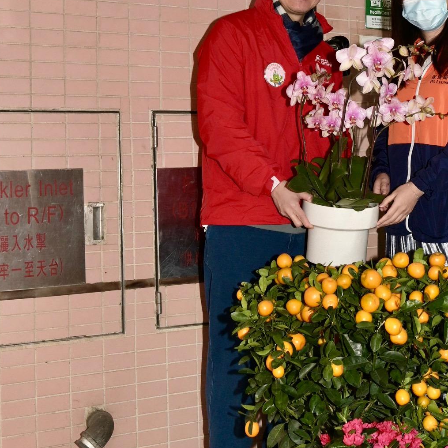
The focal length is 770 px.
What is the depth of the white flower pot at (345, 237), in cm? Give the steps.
Edges: (303, 209), (379, 209)
True size ≈ 18.9 cm
Size in the image = 379 − 303 = 76 px
Depth = focal length × true size ÷ size in the image = 770 × 18.9 ÷ 76 = 191.5 cm
